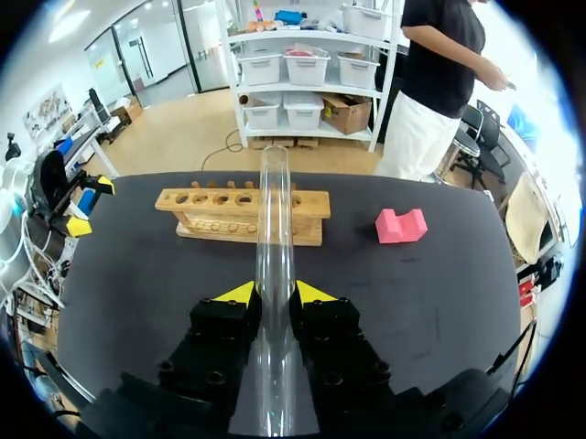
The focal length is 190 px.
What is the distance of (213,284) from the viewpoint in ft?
0.84

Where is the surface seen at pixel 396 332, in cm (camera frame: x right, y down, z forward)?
(16.2, 16.9, 19.8)

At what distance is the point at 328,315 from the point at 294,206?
16.2 cm

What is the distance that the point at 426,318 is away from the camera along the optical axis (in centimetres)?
19.9

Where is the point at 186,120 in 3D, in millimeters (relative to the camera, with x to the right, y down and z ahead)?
(-1263, -1237, 2150)

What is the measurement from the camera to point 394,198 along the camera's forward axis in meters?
0.33

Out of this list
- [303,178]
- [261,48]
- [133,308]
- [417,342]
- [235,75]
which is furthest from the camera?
[261,48]

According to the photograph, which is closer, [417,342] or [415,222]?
[417,342]

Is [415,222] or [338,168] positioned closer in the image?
[415,222]

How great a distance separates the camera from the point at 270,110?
4.443 ft

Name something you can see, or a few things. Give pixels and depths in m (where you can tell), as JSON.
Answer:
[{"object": "wooden rack", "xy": [243, 215]}, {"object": "clear test tube", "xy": [273, 229]}, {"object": "notched block", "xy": [401, 224], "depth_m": 0.277}]

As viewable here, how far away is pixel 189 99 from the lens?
2.62 metres

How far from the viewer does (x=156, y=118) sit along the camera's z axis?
2.38m

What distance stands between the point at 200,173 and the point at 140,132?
2903 mm

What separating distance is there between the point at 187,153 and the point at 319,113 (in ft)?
4.25

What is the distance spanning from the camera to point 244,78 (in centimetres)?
110.8

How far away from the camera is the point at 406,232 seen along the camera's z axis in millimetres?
265

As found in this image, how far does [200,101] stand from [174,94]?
3.610ft
